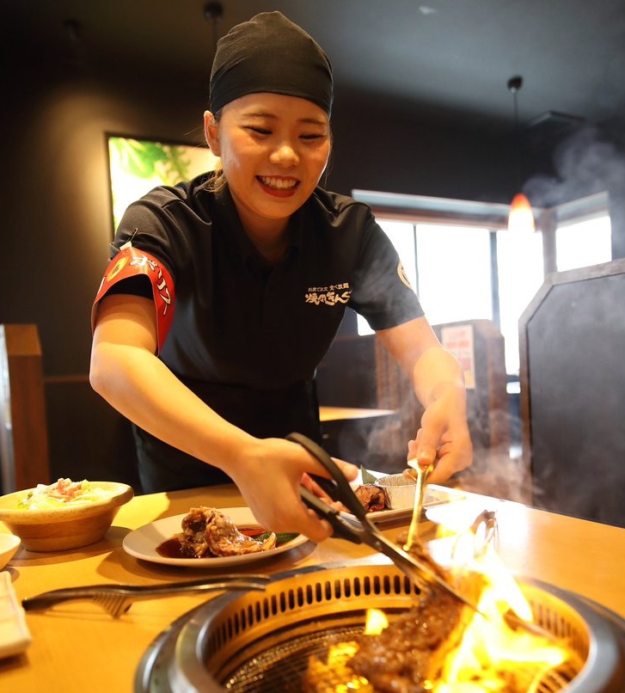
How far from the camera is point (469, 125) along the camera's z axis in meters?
6.10

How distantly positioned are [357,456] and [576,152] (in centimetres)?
478

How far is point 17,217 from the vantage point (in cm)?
406

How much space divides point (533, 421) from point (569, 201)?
5447 millimetres

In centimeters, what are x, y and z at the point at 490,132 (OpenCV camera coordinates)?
(199, -239, 630)

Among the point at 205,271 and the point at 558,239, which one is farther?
the point at 558,239

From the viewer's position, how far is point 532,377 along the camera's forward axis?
241 cm

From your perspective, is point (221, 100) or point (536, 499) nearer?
point (221, 100)

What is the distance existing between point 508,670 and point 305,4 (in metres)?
4.33

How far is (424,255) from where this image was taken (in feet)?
21.0

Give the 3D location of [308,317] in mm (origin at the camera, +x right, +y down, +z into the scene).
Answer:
(-12, -78, 1522)

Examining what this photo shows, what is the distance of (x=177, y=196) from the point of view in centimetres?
138

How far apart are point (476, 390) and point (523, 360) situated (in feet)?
3.13

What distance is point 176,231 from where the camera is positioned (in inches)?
50.0

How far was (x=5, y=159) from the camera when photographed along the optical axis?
4.04 metres

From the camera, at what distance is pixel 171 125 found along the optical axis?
15.0 feet

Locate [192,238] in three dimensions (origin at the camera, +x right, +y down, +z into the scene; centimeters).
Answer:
(-29, -26, 134)

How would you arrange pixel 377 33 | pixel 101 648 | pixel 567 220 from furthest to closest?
pixel 567 220 → pixel 377 33 → pixel 101 648

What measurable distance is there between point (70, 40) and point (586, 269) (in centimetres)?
390

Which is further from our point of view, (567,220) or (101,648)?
(567,220)

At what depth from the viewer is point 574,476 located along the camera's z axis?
2235mm

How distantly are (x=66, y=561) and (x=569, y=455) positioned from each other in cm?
197

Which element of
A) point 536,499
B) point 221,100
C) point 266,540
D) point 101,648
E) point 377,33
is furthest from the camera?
point 377,33
